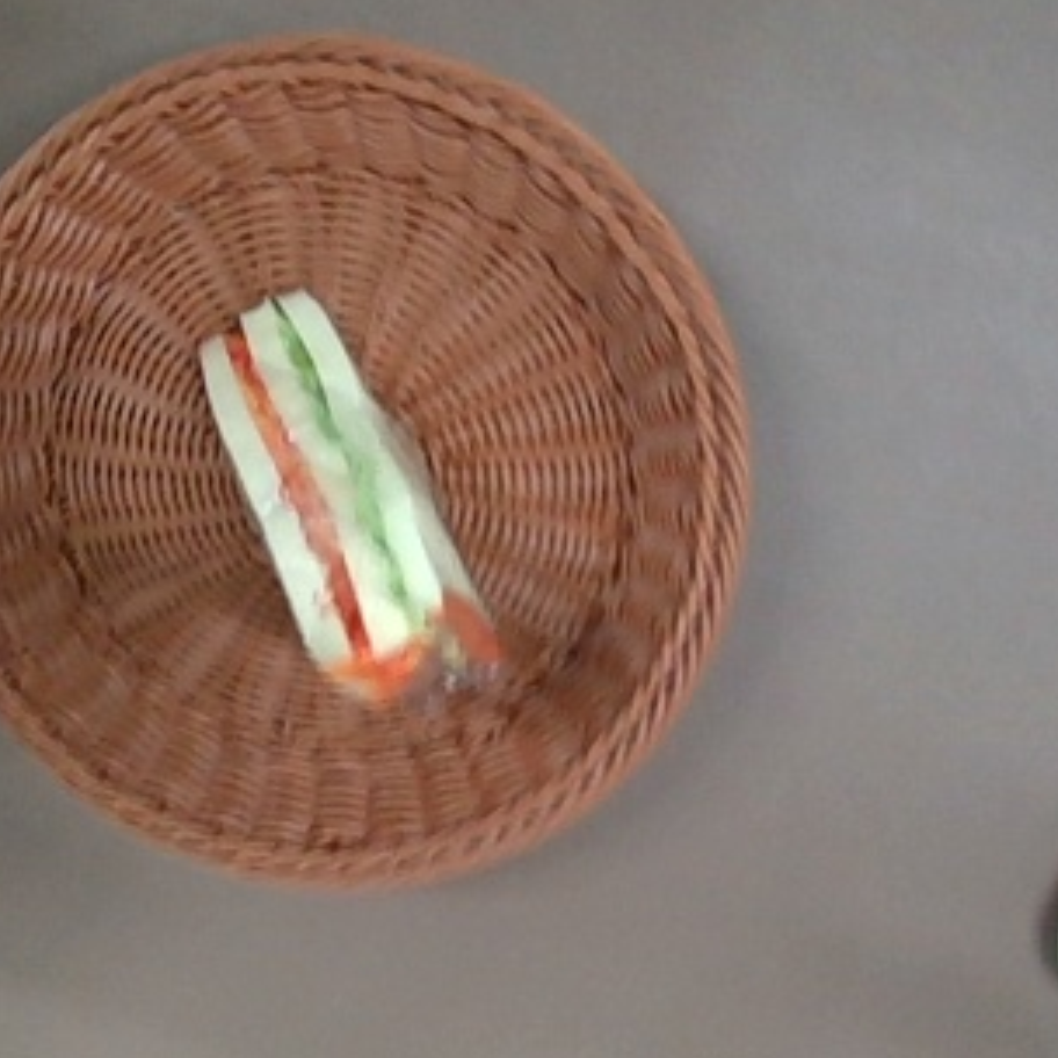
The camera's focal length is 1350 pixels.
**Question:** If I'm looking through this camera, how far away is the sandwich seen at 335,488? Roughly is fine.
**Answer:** 43 cm

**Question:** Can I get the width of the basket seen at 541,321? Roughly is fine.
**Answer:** 29 cm

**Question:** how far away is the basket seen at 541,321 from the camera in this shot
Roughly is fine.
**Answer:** 49 cm

